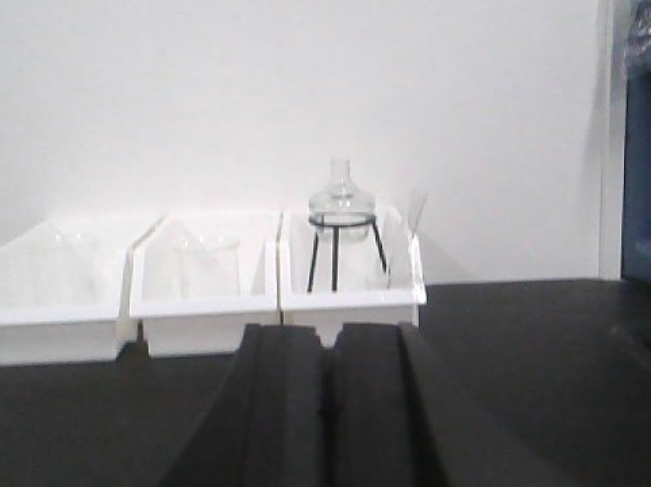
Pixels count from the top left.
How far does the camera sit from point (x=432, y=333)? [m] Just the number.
0.756

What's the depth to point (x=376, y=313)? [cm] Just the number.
70.5

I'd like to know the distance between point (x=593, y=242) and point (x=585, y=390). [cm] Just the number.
37.5

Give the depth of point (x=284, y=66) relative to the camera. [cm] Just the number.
86.4

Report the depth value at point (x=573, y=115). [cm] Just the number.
89.5

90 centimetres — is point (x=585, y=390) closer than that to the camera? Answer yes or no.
Yes

